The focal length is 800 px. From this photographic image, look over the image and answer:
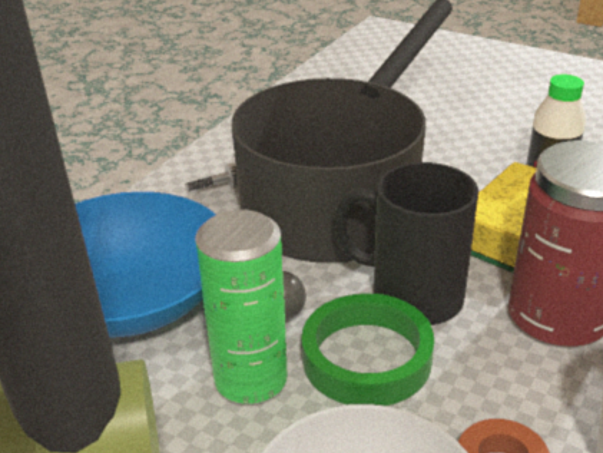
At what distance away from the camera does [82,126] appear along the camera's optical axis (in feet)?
9.392

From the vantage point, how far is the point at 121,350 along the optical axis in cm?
60.8

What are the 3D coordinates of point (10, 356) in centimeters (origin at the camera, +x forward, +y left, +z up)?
(32.5, 11.8, -5.3)

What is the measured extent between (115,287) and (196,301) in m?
0.102

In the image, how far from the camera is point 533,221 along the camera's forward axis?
22.00 inches

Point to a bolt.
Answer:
[215, 179]

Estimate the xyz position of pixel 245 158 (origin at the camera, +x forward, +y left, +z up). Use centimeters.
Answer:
(67.3, 4.6, 5.6)

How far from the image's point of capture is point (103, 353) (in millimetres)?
354

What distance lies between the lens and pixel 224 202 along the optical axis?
2.535 feet

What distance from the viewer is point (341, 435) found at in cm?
50.4

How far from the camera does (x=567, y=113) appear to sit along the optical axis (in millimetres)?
717

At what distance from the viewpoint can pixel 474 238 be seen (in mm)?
681
